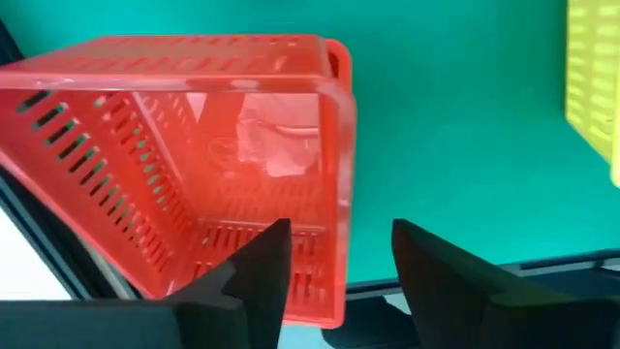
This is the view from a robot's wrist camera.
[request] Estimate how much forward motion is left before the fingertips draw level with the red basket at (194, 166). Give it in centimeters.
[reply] 11 centimeters.
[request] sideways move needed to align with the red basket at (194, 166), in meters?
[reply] Left 0.09 meters.
